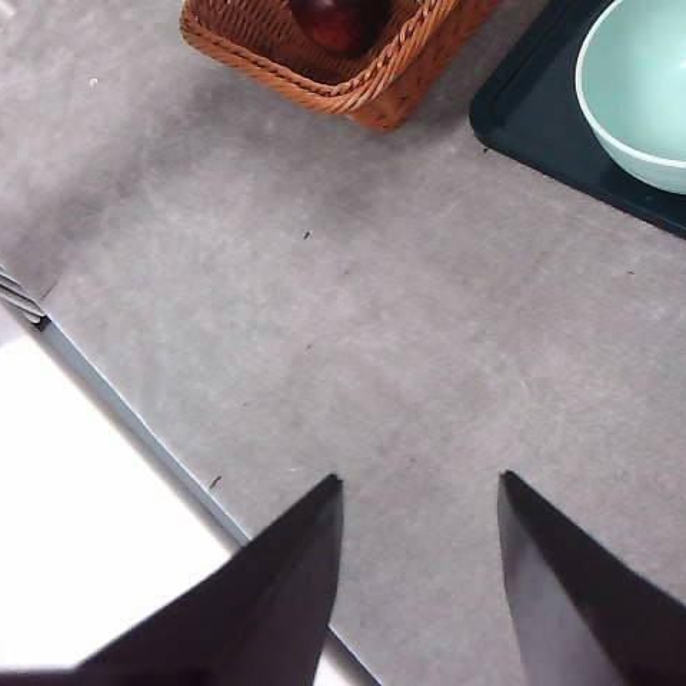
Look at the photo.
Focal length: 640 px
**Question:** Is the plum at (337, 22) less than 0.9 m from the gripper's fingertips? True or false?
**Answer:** True.

